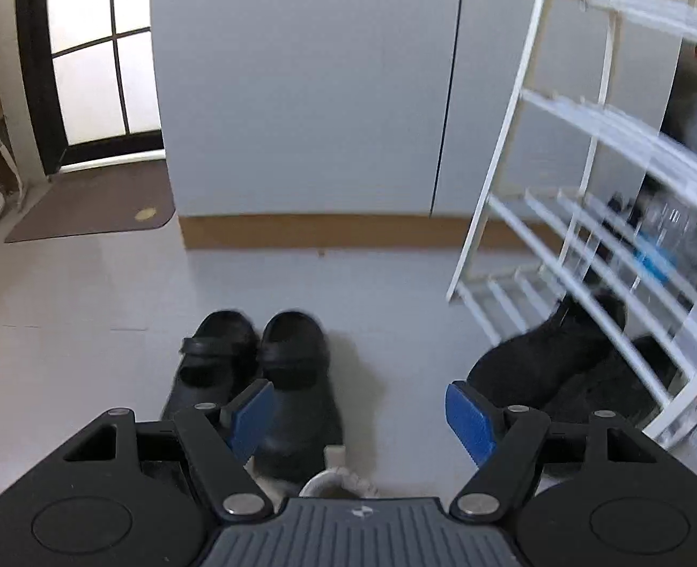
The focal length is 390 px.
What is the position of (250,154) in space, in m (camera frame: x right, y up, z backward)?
(-0.169, 0.222, -0.649)

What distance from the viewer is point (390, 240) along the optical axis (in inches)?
31.23

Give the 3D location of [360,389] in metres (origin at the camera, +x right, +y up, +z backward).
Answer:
(0.017, -0.150, -0.554)

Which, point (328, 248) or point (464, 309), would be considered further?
point (328, 248)

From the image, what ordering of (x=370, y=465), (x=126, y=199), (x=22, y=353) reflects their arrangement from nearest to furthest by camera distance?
(x=370, y=465) → (x=22, y=353) → (x=126, y=199)

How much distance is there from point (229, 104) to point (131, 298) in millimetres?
395

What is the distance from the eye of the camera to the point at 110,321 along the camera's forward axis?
630 mm

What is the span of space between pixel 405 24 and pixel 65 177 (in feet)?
4.042

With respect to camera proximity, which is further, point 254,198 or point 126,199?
point 126,199

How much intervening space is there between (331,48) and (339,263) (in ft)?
1.306

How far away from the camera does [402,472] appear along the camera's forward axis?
0.457 meters

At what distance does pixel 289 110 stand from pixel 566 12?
0.505m

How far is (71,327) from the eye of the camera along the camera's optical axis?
61.3cm

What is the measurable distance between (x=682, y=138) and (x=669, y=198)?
0.200 meters

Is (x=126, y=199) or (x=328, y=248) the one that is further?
(x=126, y=199)

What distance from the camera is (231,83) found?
22.11 inches

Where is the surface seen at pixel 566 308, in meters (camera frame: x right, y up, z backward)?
(0.293, -0.033, -0.479)

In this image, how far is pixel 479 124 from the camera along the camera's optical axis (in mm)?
626

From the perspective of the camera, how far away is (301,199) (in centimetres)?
71.4

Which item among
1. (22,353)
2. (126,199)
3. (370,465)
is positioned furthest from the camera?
(126,199)

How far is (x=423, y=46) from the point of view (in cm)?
53.8

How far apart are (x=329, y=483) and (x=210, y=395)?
0.589ft

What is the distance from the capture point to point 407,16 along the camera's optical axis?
0.504 m
